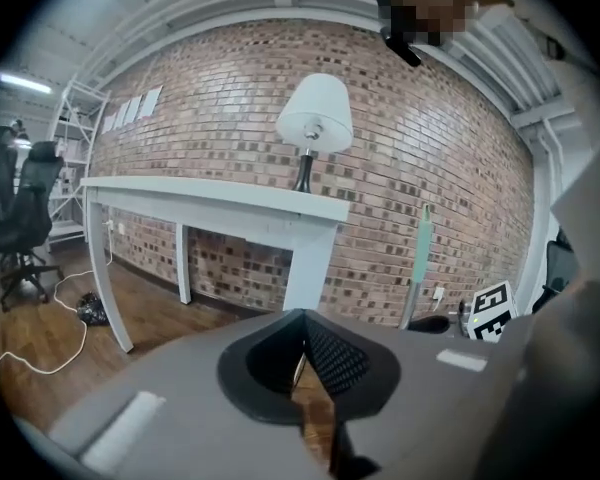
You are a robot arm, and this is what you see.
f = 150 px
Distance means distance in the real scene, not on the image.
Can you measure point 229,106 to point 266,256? The Euclidean distance from point 229,106 to point 266,256 measures 94.4 centimetres.
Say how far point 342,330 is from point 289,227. The estimated distance from point 289,227 to point 342,330 is 14.1 centimetres.
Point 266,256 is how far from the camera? The depth of point 266,256 is 82.9 centimetres.
